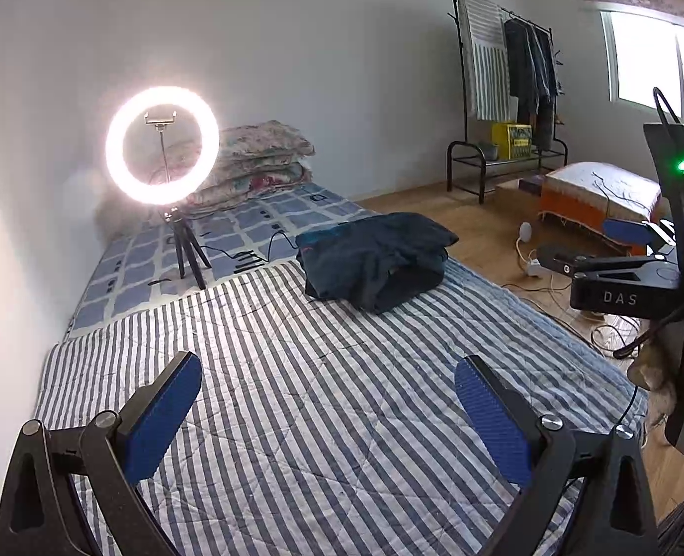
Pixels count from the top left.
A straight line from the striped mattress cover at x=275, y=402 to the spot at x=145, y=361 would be 0.30 m long.
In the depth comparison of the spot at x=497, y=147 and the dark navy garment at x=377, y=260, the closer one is the dark navy garment at x=377, y=260.
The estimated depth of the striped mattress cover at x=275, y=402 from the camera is 0.41 m.
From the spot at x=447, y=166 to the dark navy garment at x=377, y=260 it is 2.03 m.
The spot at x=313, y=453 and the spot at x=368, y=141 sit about 2.09 m from each other.
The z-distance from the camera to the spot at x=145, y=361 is 0.50 m.
